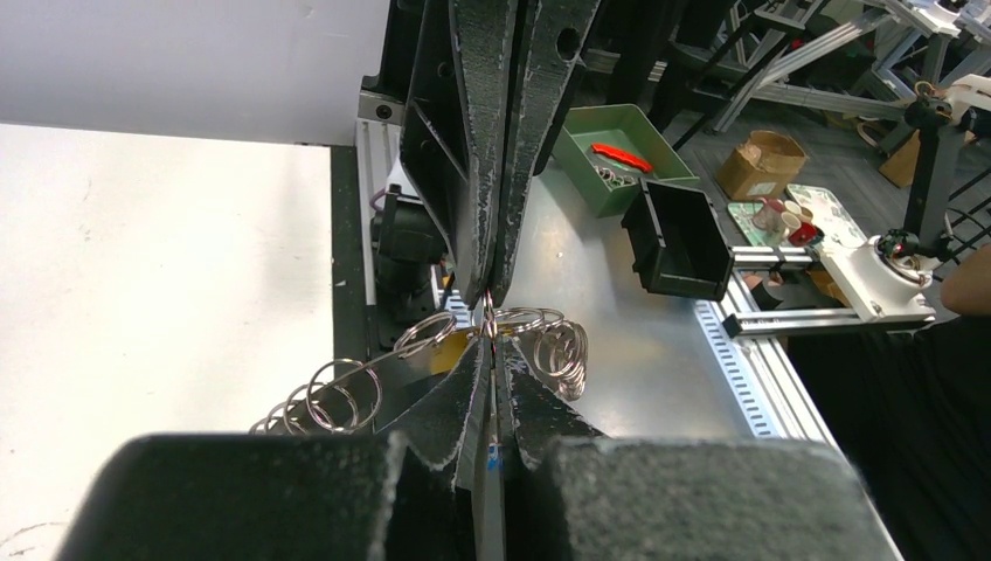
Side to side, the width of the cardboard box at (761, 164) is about 0.41 m.
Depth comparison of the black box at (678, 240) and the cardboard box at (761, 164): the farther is the cardboard box.
